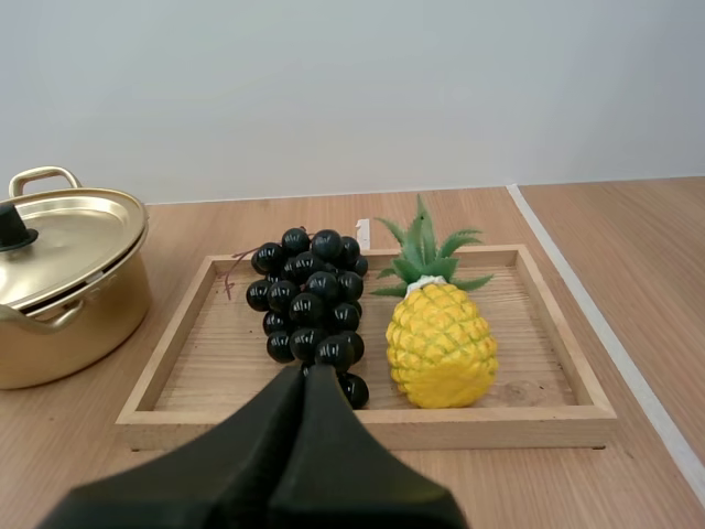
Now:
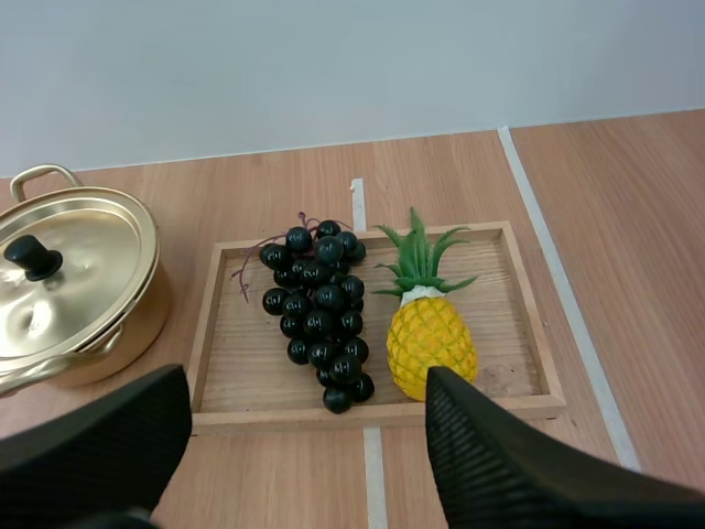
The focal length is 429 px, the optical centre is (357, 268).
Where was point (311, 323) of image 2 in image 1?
[298, 307]
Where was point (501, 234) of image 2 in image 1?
[517, 257]
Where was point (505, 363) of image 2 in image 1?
[531, 379]
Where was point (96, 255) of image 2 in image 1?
[75, 237]
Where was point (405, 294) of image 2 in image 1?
[410, 286]
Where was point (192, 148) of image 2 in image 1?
[202, 190]
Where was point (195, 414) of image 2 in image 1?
[141, 412]
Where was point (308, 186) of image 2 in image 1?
[313, 224]
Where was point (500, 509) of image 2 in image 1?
on the gripper
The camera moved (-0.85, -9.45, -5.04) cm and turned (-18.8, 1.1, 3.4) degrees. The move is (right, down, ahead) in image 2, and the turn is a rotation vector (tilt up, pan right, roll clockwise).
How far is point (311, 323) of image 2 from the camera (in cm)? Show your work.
Same point in image 1: (298, 307)
Lens distortion: small
With the camera's turn undone = (298, 307) rotated by (18.8, -1.1, -3.4) degrees = (286, 168)
Disparity in y = 168 − 323 = -155 px
Pixels from centre = 168 − 268 = -100 px
Depth = (focal length × move down − pixels from centre × move ahead) / disparity = (429 × (-9.45) − (-100) × (-5.04)) / (-155) = (-4054.05 − 504) / (-155) = -4558.05 / (-155) = 29.4 cm
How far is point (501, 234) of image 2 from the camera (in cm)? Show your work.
Same point in image 1: (517, 257)
Lens distortion: small
With the camera's turn undone = (517, 257) rotated by (18.8, -1.1, -3.4) degrees = (513, 100)
Disparity in y = 100 − 234 = -134 px
Pixels from centre = 100 − 268 = -168 px
Depth = (focal length × move down − pixels from centre × move ahead) / disparity = (429 × (-9.45) − (-168) × (-5.04)) / (-134) = (-4054.05 − 846.72) / (-134) = -4900.77 / (-134) = 36.6 cm
